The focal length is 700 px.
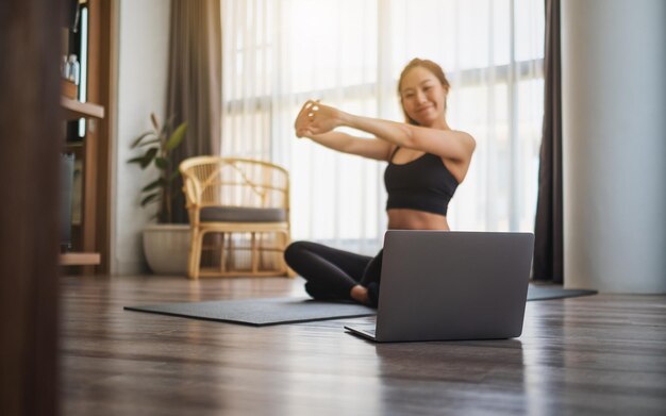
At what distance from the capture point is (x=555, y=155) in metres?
3.87

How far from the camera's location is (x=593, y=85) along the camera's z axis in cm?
325

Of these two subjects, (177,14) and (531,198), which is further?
(177,14)

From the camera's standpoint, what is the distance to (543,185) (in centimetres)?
392

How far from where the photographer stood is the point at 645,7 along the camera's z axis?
10.4ft

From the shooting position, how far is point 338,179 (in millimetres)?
4730

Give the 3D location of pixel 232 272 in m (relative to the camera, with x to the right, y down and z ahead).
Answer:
(-0.64, 0.42, 4.49)

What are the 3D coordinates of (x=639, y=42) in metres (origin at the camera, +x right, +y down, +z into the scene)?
(1.39, -0.75, 3.17)

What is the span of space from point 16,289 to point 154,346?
0.96m

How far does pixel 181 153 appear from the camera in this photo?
5273mm

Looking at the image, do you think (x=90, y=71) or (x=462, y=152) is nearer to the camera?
(x=462, y=152)

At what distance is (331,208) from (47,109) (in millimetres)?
4388

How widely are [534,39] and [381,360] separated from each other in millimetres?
3345

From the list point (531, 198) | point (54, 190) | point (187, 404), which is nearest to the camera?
point (54, 190)

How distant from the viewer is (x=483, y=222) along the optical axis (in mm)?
4207

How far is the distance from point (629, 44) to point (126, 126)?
3351mm

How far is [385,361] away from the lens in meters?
1.15

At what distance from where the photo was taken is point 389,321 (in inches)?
53.5

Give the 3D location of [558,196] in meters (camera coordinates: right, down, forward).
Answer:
(1.24, -0.06, 3.86)

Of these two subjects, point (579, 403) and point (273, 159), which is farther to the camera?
point (273, 159)

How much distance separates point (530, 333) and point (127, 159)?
3949 millimetres

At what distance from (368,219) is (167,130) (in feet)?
5.62

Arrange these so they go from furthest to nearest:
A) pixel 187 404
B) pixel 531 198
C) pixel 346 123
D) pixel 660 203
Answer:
pixel 531 198, pixel 660 203, pixel 346 123, pixel 187 404
